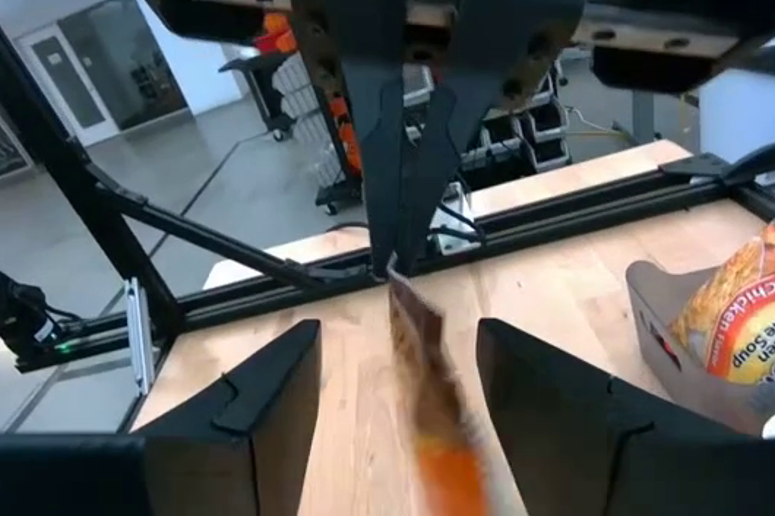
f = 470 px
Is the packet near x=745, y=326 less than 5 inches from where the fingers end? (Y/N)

N.

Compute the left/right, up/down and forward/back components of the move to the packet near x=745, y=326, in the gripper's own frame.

10.1 inches to the right, 4.0 inches down, 7.3 inches forward.

